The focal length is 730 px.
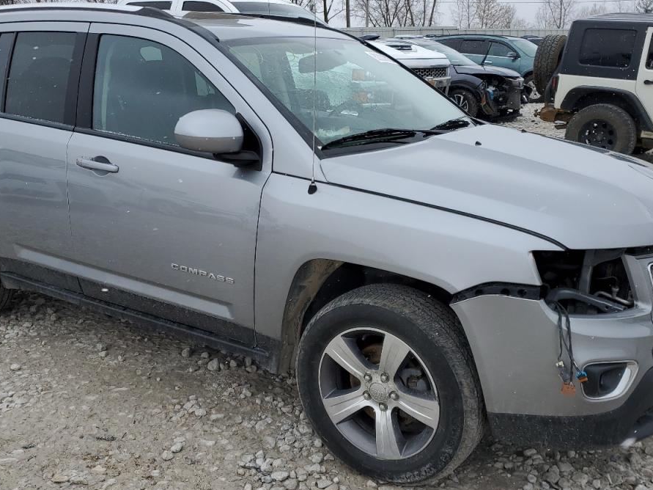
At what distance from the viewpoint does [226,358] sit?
4.05m

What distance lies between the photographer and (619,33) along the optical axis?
960 centimetres

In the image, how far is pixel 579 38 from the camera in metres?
9.87

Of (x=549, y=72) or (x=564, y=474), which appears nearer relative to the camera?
(x=564, y=474)

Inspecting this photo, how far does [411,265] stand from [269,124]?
889 mm

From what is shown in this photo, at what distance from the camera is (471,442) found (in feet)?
8.79

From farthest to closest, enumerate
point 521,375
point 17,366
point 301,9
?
point 301,9 → point 17,366 → point 521,375

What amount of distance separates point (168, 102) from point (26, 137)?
904 mm

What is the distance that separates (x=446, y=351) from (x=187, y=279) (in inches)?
49.5

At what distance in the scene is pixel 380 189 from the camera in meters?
2.77

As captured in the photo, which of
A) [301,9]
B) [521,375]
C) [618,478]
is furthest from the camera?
[301,9]

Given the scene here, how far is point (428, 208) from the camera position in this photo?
2.66 meters

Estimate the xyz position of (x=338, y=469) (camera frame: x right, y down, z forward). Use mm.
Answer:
(51, 938, 3059)

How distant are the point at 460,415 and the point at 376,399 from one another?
352 mm

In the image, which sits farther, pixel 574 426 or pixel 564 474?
pixel 564 474

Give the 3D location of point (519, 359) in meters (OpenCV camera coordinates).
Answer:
(0.66, 0.39, 2.51)

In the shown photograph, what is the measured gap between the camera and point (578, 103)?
1003 centimetres

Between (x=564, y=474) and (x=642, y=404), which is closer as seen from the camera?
(x=642, y=404)

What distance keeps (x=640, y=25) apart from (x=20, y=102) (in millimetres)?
8217

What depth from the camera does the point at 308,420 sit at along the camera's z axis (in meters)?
3.10

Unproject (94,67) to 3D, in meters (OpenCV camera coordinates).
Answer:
(-1.14, -0.87, 3.57)

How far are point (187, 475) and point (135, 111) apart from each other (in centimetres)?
167

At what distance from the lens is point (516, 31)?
122ft
